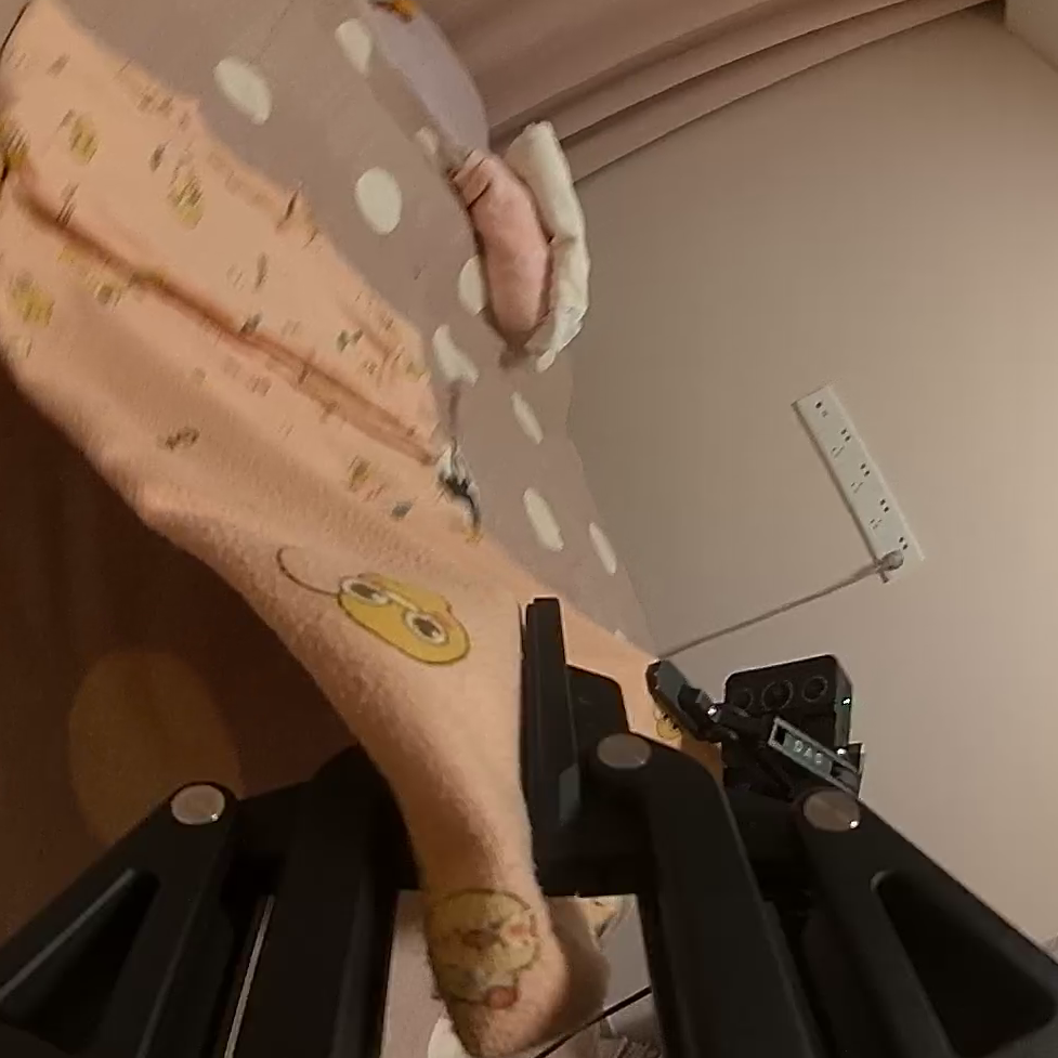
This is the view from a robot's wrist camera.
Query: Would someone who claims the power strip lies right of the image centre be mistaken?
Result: no
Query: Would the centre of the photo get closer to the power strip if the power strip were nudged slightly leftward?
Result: yes
